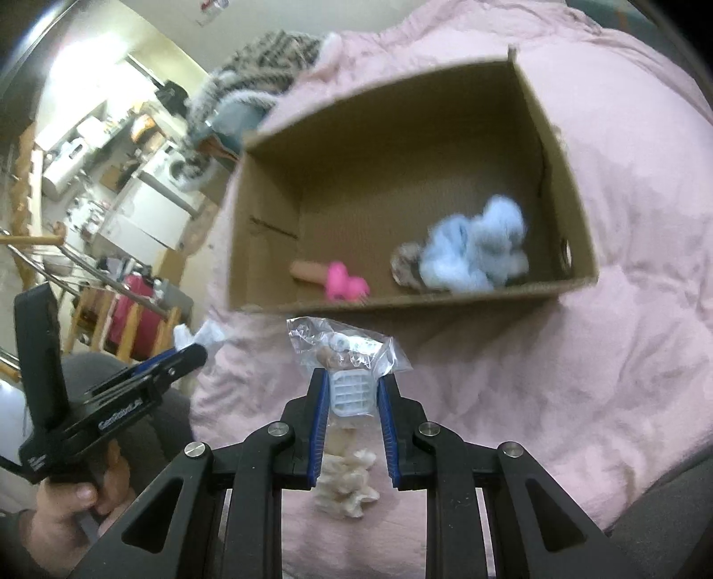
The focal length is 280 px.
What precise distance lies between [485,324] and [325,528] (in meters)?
0.215

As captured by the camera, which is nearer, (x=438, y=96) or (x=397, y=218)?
(x=438, y=96)

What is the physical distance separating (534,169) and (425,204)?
11.5 centimetres

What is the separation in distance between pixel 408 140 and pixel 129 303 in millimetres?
1843

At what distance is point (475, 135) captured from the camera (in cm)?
22.4

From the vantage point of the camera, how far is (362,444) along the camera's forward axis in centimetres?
20.9

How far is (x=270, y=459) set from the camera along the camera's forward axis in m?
0.064

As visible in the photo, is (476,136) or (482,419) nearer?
(482,419)

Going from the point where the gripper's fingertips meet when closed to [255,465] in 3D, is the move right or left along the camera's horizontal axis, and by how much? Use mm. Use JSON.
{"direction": "left", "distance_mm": 27}

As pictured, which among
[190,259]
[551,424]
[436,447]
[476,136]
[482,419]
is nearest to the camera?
[436,447]

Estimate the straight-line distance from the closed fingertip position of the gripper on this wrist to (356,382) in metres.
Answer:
0.012

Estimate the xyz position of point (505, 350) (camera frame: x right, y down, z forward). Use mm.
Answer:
(115, 32, 185)

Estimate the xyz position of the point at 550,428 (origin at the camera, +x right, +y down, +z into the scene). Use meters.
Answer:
(0.133, 0.081, 0.138)

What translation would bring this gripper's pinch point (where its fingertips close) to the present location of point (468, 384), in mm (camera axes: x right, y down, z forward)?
(85, 21, 61)

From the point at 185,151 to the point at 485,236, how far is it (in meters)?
1.082

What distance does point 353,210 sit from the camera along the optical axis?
0.293m

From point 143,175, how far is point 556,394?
3.064 meters

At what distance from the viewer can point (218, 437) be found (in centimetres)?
28.4

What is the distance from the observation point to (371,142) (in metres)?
0.253

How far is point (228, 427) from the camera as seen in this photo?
0.942 ft

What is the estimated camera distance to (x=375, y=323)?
0.253 metres

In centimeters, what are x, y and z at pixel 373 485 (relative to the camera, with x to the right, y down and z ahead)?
(1.5, 14.0, 18.5)

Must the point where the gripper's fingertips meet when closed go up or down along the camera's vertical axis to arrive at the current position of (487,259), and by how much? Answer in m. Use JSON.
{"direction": "up", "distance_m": 0.068}

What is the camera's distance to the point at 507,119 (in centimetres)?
18.6

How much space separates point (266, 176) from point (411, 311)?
0.219 meters

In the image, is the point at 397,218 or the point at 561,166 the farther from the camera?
the point at 397,218

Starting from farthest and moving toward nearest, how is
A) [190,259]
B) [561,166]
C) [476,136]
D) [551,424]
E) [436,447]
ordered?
[190,259] → [476,136] → [551,424] → [561,166] → [436,447]
